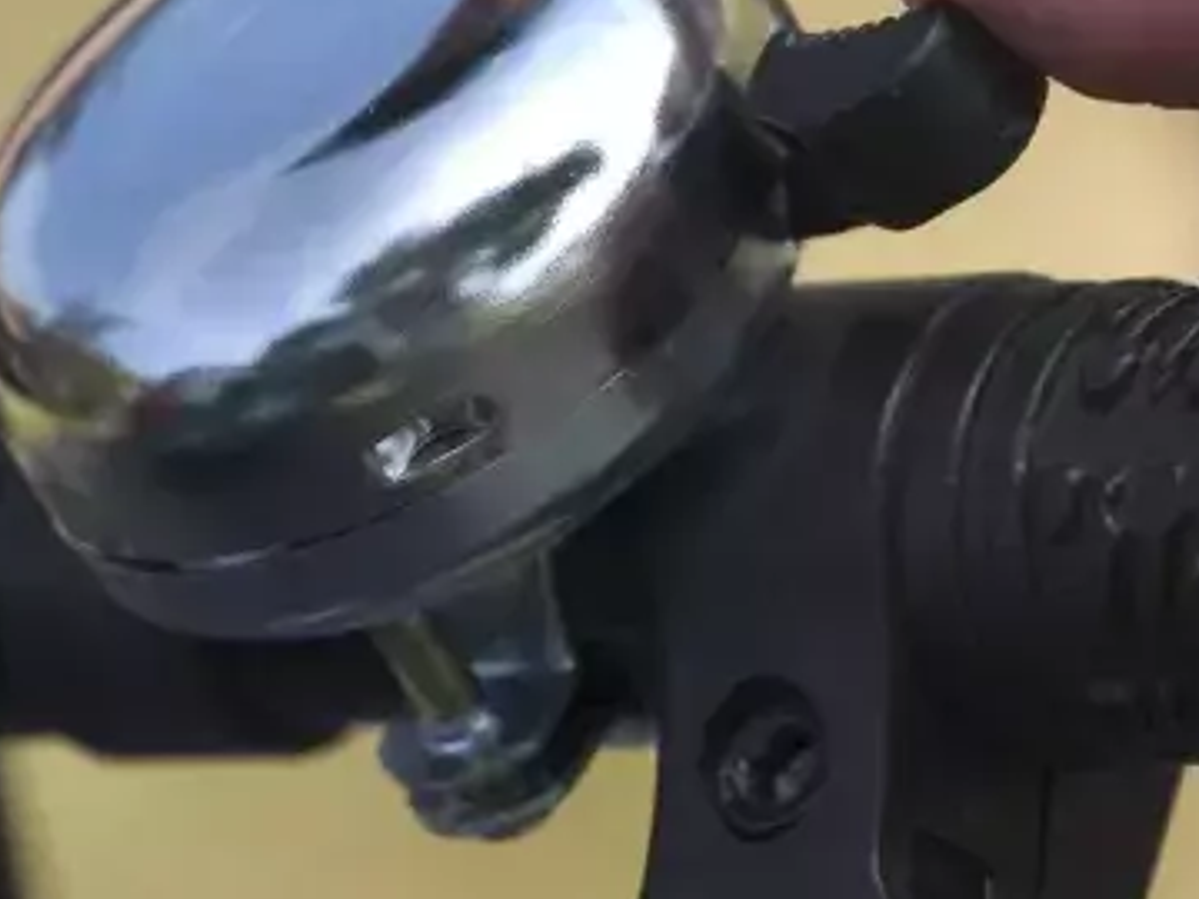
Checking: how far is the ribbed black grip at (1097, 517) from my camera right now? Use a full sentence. The estimated depth of the ribbed black grip at (1097, 517) from the camera is 30.5 centimetres.
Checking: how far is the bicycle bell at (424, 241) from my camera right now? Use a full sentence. The estimated depth of the bicycle bell at (424, 241) from the camera is 29.1 centimetres.
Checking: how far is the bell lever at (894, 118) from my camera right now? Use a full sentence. The estimated depth of the bell lever at (894, 118) from the camera is 31.3 centimetres.
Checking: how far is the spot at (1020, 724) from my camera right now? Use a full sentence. The estimated depth of the spot at (1020, 724) from the camera is 31.1 centimetres.
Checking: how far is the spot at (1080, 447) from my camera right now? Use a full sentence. The estimated depth of the spot at (1080, 447) from the camera is 30.7 centimetres.
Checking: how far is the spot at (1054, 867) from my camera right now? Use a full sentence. The estimated depth of the spot at (1054, 867) from the camera is 32.7 centimetres.
